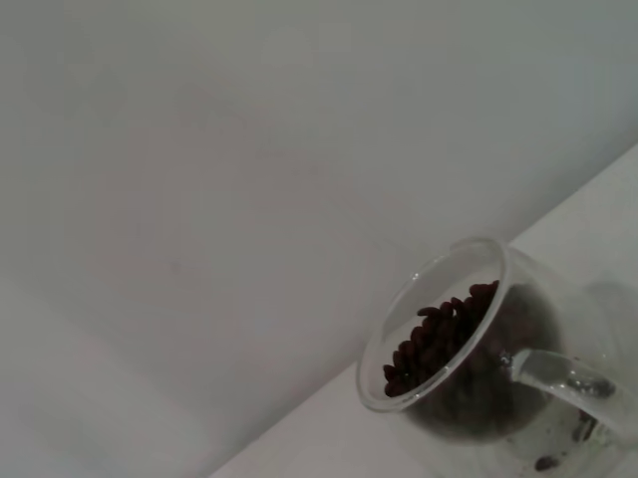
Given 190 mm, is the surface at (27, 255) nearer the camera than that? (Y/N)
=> N
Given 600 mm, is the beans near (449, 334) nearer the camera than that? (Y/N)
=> Y
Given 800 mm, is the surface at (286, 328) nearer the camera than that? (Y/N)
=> Y
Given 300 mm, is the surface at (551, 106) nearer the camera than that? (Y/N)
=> N
